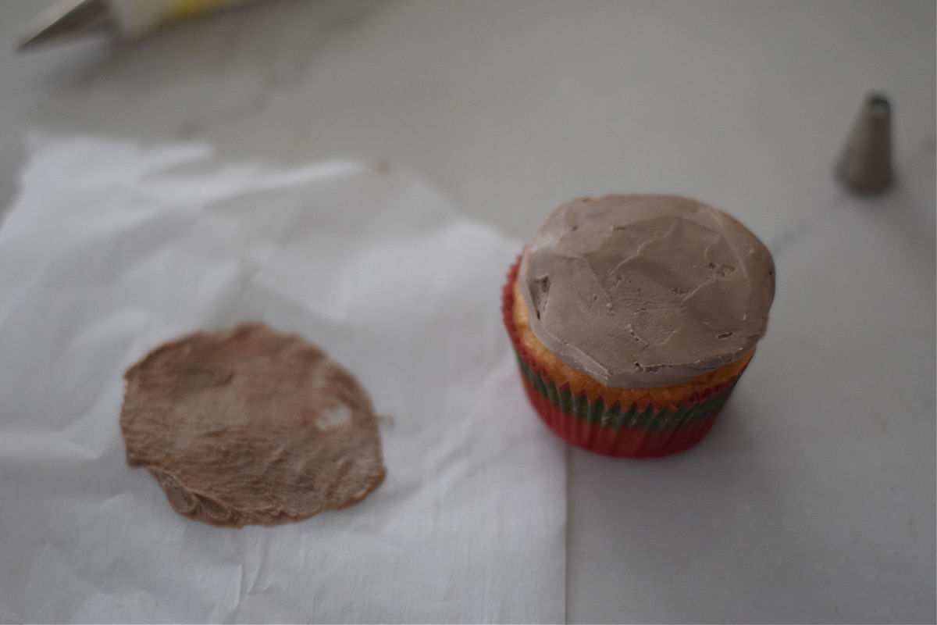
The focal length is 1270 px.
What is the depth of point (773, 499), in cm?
32.8
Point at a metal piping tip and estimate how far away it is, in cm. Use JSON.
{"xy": [867, 149], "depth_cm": 37.8}
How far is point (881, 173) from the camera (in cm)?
38.5
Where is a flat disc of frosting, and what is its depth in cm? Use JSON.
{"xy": [251, 427], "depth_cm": 33.6}
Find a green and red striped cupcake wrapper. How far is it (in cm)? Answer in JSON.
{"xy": [615, 416], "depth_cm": 31.8}
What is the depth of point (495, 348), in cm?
35.8
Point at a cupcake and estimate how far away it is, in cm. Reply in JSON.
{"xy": [636, 319], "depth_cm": 30.7}
